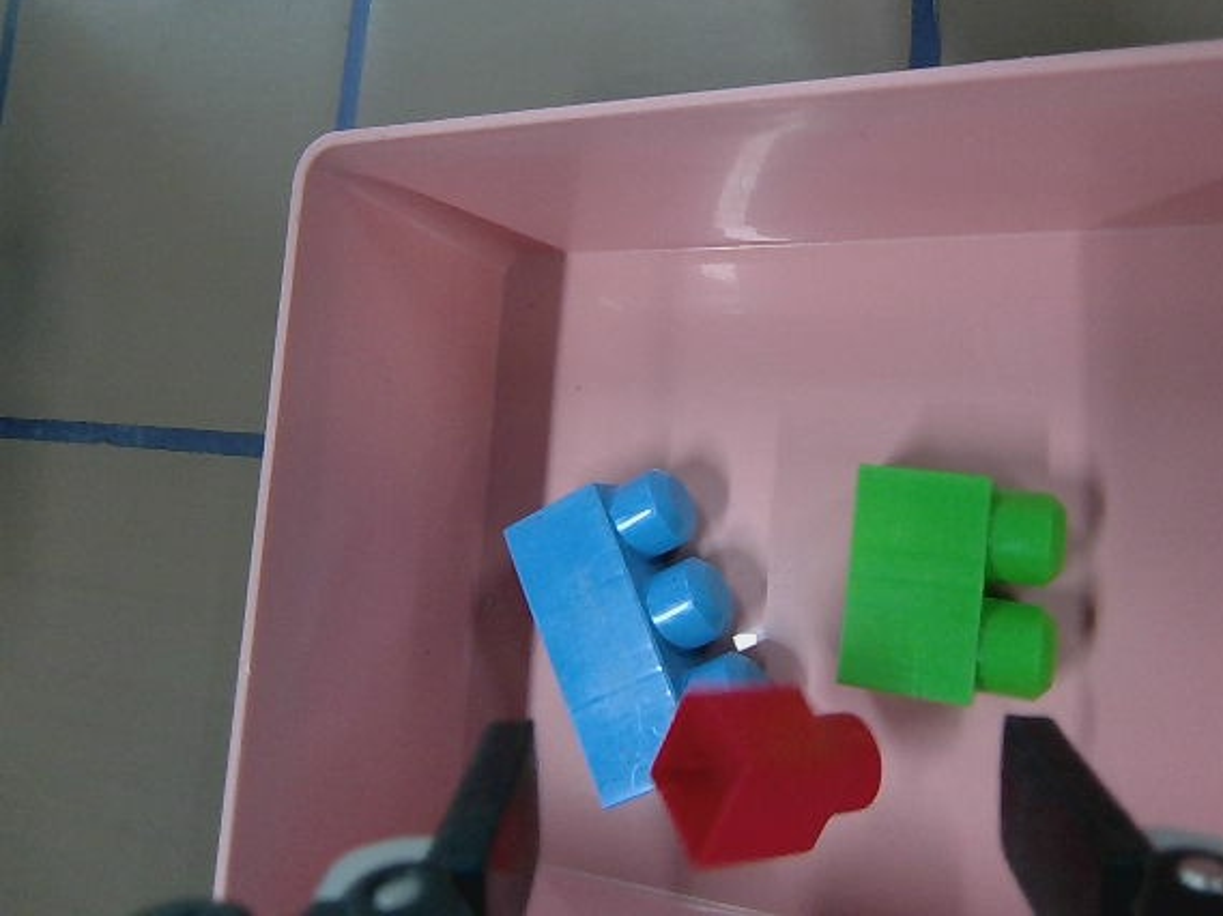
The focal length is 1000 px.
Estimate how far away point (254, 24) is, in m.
0.46
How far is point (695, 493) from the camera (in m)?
0.35
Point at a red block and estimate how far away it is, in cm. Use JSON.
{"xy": [757, 770], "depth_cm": 24.4}
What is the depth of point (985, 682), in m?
0.28
